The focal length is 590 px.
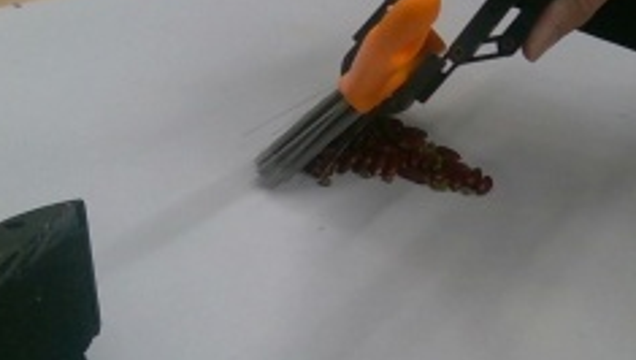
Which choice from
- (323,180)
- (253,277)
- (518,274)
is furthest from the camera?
(323,180)

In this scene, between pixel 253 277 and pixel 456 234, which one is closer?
pixel 253 277

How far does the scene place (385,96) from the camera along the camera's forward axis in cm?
28.4

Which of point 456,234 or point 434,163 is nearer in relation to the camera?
point 456,234

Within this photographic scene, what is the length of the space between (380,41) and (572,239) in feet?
0.472

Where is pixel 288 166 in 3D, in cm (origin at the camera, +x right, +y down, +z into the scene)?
(-1.5, -0.7, 29.9)

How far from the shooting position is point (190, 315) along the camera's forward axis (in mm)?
222

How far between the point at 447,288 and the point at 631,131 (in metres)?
0.250

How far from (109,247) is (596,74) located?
1.400 ft

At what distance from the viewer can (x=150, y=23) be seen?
42.9 cm

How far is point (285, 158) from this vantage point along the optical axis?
298mm

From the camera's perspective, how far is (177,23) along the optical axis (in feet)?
1.432

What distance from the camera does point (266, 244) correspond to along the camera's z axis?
260 mm

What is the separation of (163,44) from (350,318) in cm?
25.4

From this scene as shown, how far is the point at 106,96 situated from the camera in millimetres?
339

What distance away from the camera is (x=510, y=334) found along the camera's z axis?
0.241 meters

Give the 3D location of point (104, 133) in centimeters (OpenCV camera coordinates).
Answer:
(-11.1, -2.4, 30.8)

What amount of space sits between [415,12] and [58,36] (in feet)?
0.817

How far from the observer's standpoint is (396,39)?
10.46 inches

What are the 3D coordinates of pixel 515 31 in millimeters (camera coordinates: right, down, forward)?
(91, -68, 274)

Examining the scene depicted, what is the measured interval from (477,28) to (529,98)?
0.179m

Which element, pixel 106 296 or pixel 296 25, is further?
pixel 296 25

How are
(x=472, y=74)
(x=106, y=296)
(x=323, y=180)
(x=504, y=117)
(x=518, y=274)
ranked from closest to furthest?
(x=106, y=296), (x=518, y=274), (x=323, y=180), (x=504, y=117), (x=472, y=74)
